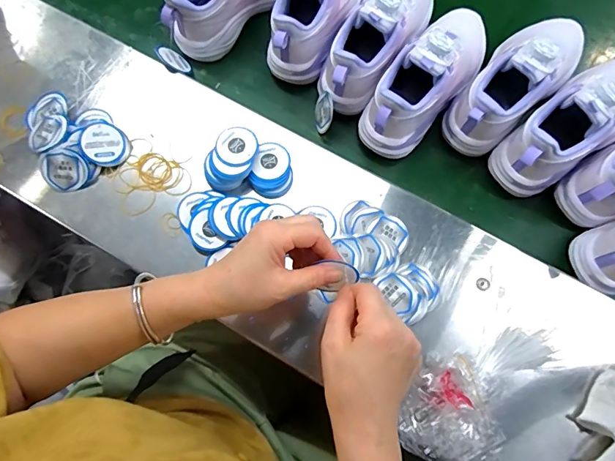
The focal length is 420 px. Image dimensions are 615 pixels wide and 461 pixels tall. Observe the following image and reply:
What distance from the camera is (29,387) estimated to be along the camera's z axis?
0.331m

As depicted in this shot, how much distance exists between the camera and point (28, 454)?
0.246m

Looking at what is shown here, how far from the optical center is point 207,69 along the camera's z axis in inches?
22.39

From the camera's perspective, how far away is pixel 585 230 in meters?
0.492

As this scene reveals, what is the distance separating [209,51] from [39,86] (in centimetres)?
22.0

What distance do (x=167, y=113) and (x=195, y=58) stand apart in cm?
9.4

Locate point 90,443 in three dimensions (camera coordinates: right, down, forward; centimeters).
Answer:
(-14.4, 14.1, 27.4)

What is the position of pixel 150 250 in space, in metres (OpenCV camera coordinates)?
(-0.178, 0.023, 0.470)

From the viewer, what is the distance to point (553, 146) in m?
0.428

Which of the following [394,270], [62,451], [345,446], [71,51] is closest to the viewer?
[62,451]

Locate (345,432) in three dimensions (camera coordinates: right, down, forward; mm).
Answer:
(27, 144, 298)

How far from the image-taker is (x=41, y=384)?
0.334 m

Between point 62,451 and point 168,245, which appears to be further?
point 168,245

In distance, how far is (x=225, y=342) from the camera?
56.2cm

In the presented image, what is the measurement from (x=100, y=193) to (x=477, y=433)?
0.478 m

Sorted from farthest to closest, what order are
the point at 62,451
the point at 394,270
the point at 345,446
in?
the point at 394,270, the point at 345,446, the point at 62,451

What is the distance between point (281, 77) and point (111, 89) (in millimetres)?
217

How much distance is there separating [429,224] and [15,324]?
416 millimetres

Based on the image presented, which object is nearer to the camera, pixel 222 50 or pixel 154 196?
pixel 154 196

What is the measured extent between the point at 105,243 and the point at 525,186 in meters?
0.487

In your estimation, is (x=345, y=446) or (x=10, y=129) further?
(x=10, y=129)

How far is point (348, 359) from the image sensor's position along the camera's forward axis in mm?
302

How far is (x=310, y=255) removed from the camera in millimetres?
384
